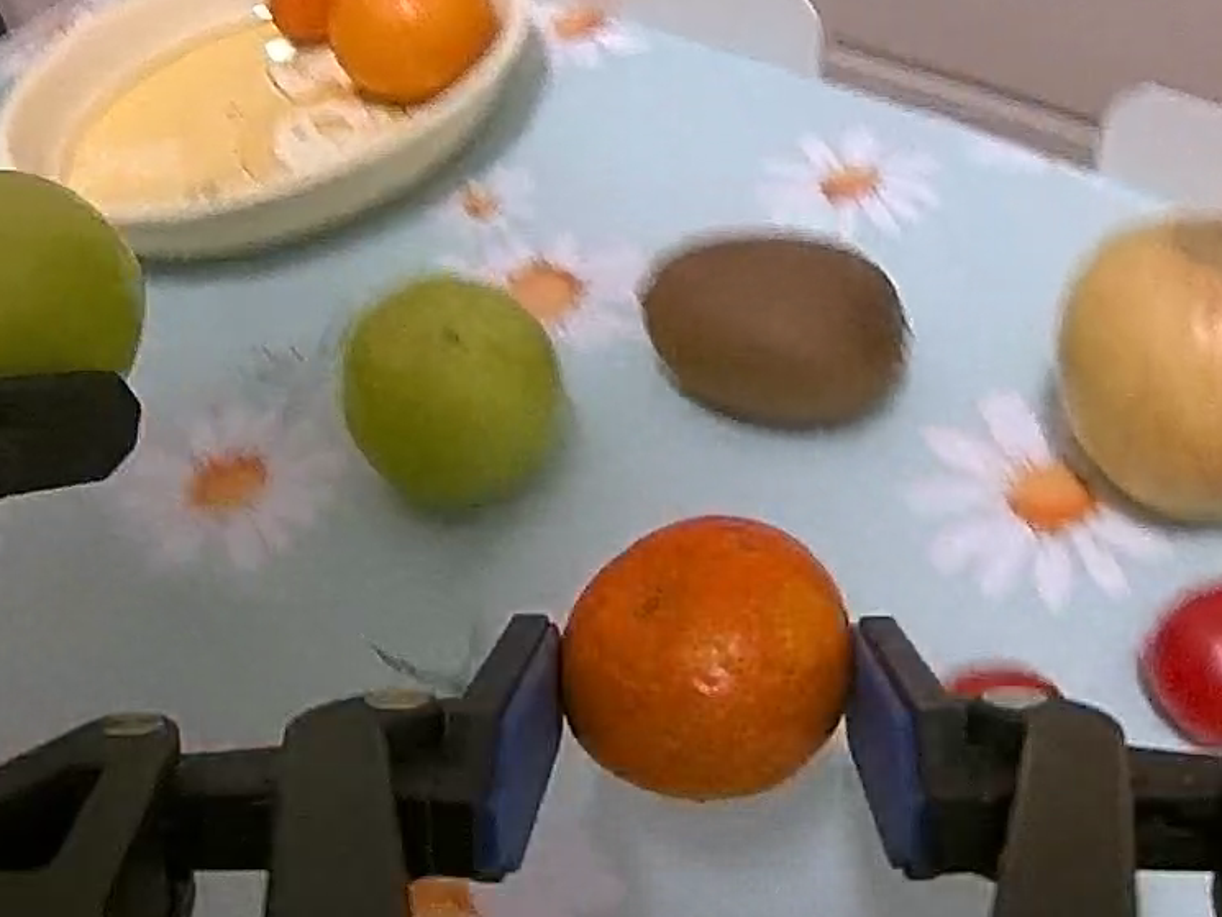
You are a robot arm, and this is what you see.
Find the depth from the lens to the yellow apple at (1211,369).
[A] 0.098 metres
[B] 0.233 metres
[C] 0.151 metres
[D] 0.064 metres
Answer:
B
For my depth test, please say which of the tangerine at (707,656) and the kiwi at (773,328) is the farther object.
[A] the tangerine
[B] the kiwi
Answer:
B
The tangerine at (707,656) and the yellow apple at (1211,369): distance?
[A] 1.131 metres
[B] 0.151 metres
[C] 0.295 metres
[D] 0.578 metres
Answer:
B
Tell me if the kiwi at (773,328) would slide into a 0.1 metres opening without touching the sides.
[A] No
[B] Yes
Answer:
B
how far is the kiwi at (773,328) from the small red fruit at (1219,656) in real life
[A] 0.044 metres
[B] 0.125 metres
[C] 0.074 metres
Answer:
B
